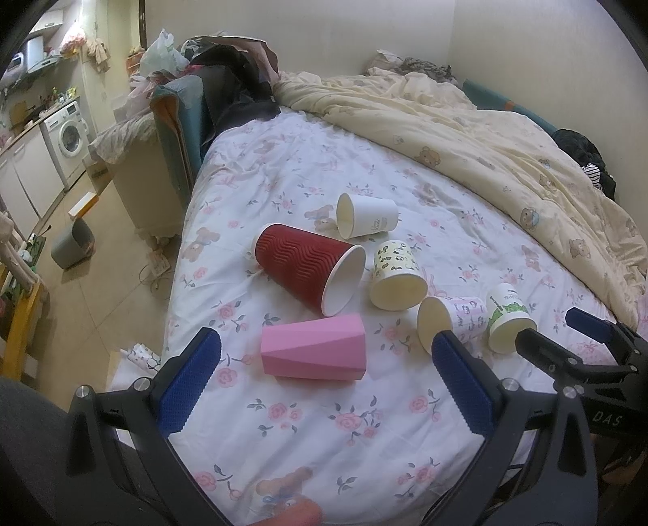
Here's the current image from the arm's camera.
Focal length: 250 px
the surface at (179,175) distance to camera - 481 mm.
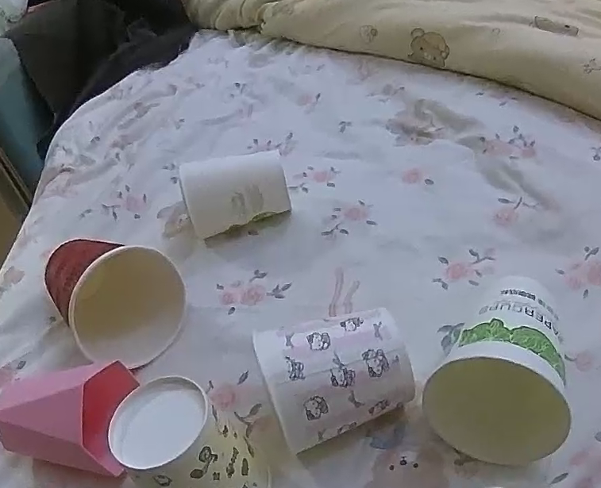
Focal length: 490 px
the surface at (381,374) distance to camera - 226 mm.
